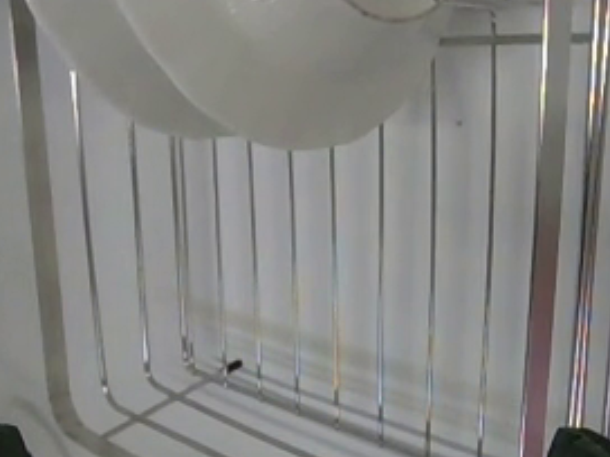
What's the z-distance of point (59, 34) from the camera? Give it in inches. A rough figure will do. 12 inches
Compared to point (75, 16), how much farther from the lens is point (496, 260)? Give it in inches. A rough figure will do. 3 inches
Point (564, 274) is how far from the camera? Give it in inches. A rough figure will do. 15 inches
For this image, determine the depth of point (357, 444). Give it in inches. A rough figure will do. 19 inches
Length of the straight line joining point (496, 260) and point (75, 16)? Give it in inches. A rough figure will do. 8 inches
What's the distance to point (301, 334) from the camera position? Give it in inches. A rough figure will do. 20 inches
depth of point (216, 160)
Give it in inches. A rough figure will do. 21 inches
